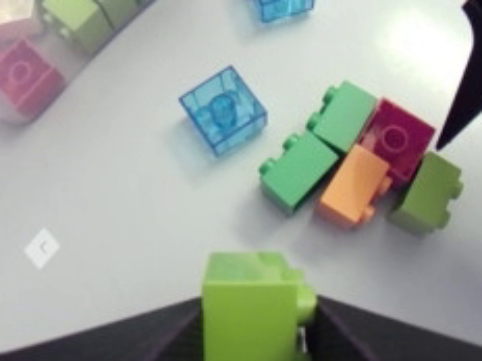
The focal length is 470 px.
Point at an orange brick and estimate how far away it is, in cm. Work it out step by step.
Location: (358, 183)
Opposite edges: (335, 223), (377, 156)
Span in the image = sqrt((377 - 335)^2 + (223 - 156)^2) = 79 px
Actual span ≈ 3.5 cm
Depth = focal length * actual span / span in the image = 470 * 3.5 / 79 = 20.8 cm
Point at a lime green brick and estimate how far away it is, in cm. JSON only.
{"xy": [258, 297], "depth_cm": 9.8}
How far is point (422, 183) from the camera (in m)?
0.204
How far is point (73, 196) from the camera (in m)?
0.239
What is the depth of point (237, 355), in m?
0.098
